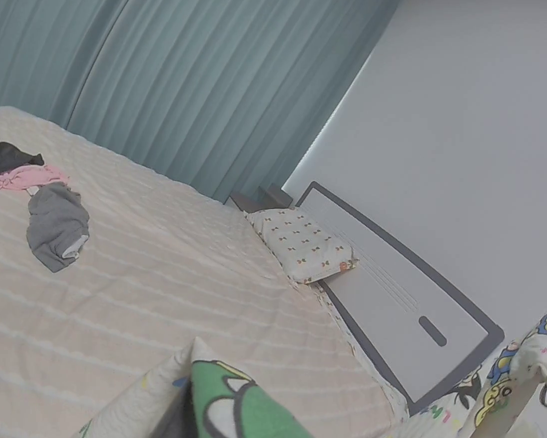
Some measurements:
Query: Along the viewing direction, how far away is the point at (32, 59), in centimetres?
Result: 98.8 centimetres from the camera.
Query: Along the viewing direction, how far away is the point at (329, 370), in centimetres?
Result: 76.3 centimetres from the camera.
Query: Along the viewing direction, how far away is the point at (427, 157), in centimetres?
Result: 129.1 centimetres from the camera.
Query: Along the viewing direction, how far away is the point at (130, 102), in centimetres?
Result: 141.2 centimetres from the camera.
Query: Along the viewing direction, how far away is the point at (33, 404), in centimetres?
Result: 20.1 centimetres from the camera.
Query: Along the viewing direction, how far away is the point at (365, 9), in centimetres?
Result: 174.4 centimetres from the camera.
